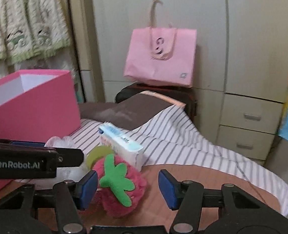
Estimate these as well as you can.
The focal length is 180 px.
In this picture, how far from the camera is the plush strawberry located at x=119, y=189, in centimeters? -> 16.9 cm.
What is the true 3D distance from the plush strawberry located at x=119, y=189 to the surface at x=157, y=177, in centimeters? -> 7.5 cm.
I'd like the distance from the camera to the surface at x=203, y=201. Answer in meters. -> 0.083 m.
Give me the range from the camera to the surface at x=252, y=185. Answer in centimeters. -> 20.7 cm.
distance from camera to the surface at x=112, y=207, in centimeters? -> 16.7 cm.
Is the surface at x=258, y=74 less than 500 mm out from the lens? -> No.
